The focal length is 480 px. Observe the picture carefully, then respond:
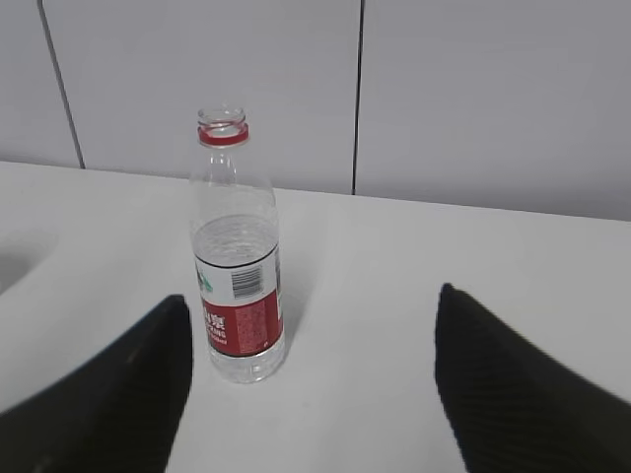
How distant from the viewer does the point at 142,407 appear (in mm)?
89

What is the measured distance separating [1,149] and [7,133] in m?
0.04

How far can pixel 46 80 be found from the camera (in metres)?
0.68

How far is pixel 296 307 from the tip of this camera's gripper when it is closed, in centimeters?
35.7

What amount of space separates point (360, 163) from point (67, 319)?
0.39 metres

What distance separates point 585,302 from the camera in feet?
1.55

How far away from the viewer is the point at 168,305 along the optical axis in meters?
0.11

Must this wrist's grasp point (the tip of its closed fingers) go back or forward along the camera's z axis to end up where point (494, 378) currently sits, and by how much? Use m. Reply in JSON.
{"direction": "back", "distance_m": 0.034}

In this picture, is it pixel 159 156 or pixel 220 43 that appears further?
pixel 159 156

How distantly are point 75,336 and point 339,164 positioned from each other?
0.38 metres

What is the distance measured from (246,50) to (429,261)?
33.8cm

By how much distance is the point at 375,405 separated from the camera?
377 mm

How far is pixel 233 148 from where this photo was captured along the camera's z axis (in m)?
0.30

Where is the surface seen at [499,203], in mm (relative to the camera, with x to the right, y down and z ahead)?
(241, -22, 647)

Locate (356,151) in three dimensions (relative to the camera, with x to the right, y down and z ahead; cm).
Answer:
(5.1, -9.2, 64.7)

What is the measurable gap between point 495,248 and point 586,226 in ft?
0.42

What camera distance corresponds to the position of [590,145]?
583 mm

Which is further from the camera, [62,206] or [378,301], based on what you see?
[62,206]

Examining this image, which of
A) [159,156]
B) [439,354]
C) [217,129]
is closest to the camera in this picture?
[439,354]

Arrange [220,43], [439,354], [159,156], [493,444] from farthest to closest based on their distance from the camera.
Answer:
[159,156], [220,43], [439,354], [493,444]

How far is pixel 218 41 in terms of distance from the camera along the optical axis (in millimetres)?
603

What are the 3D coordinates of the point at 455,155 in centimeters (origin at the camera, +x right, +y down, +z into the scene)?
(17.7, -8.3, 62.2)

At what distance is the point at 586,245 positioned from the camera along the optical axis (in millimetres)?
551

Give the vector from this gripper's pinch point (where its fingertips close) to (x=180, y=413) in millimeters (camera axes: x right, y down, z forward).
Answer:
(-30, 19, -10)

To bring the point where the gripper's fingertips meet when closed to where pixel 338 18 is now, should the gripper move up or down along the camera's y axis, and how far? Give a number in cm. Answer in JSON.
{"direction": "up", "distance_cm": 25.7}

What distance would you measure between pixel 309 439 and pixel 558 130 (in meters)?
0.46
